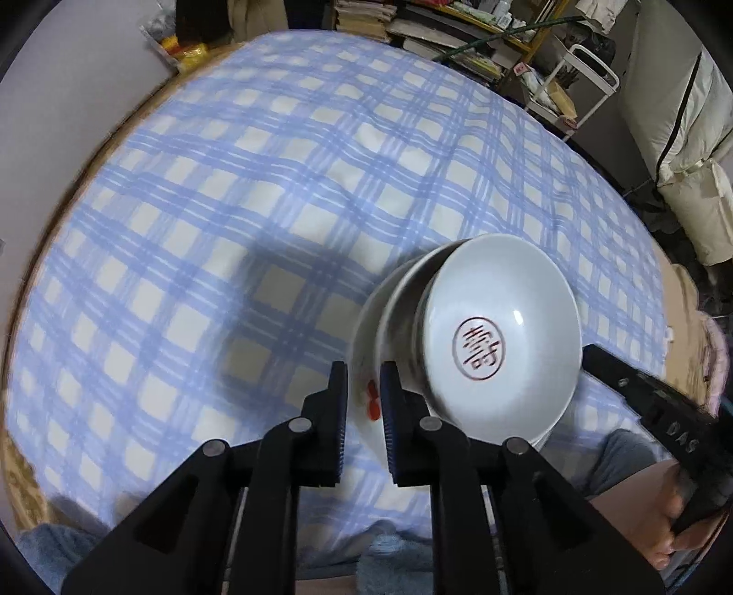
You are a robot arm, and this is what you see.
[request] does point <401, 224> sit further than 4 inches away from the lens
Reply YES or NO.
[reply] YES
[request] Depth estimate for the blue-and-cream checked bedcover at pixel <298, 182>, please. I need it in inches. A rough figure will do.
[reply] 9 inches
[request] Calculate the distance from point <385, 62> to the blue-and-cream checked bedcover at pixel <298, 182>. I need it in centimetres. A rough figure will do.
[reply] 27 centimetres
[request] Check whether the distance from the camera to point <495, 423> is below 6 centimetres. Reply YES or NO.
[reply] NO
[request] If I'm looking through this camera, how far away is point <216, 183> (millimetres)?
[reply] 211 millimetres
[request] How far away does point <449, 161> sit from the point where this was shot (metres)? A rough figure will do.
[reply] 0.26 metres
